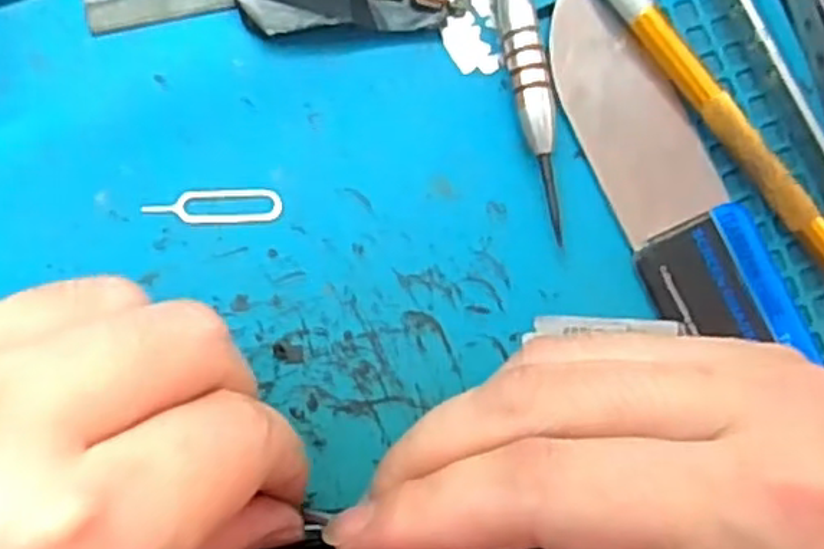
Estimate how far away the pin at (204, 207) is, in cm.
21.0
